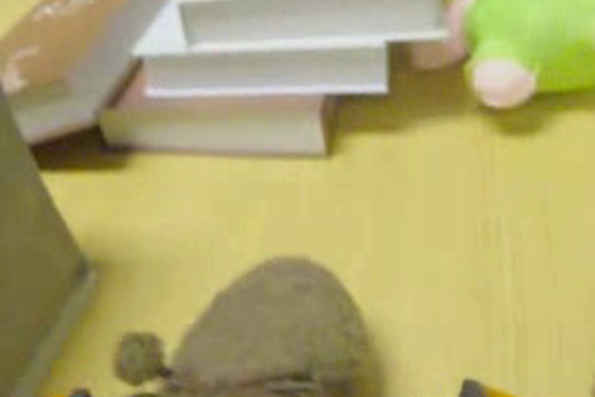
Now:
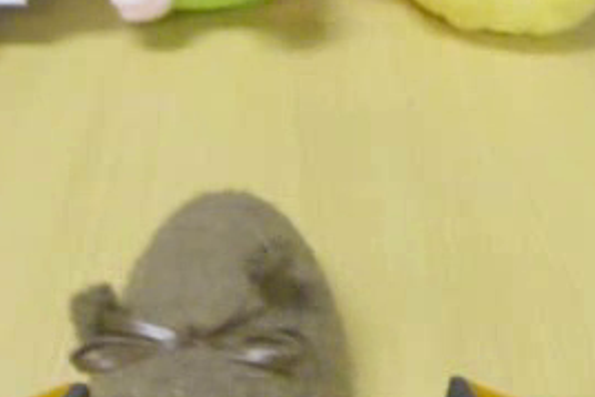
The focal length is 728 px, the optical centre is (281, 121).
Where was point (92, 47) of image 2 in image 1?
[446, 133]
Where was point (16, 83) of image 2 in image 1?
[377, 172]
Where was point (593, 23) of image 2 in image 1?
out of view
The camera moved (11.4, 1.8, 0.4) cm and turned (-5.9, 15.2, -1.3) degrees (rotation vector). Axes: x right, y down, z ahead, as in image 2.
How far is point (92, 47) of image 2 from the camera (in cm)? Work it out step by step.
Same point in image 1: (446, 133)
Lens distortion: too large to triangulate
Depth by eye ≈ 47.6 cm
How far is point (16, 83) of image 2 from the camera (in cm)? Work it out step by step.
Same point in image 1: (377, 172)
Lens distortion: too large to triangulate
Depth by eye ≈ 44.3 cm
